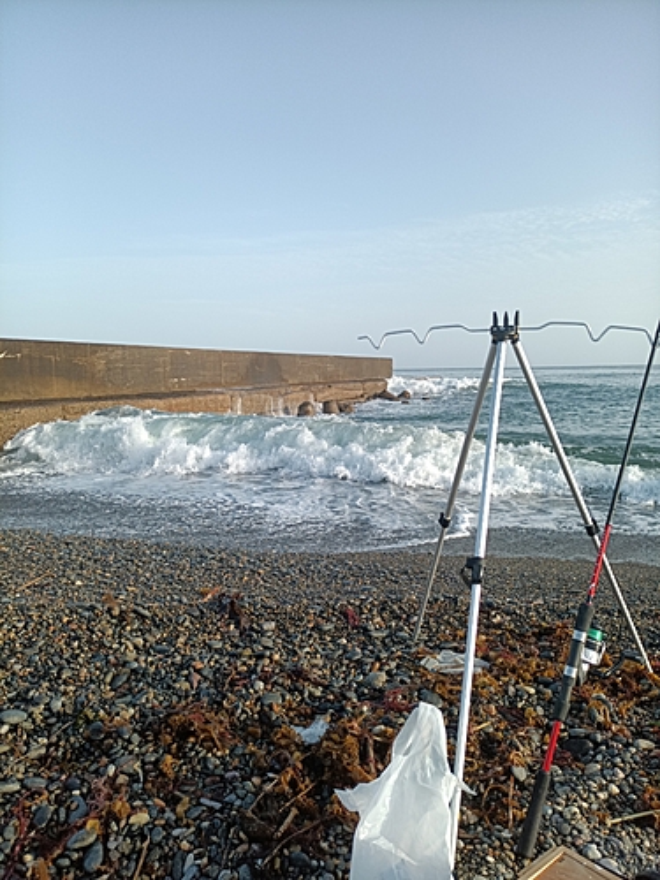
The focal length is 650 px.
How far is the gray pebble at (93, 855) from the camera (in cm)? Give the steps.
Edges: (102, 843), (85, 871)
Real size ≈ 9.9 cm
Size in the image = √((102 − 85)² + (871 − 843)²) = 33 px
Depth = focal length × real size ÷ size in the image = 650 × 9.9 ÷ 33 = 195.0 cm
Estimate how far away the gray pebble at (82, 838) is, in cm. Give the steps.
Edges: (67, 848), (95, 830)
Real size ≈ 10.5 cm
Size in the image = √((95 − 67)² + (848 − 830)²) = 33 px
Depth = focal length × real size ÷ size in the image = 650 × 10.5 ÷ 33 = 206.8 cm
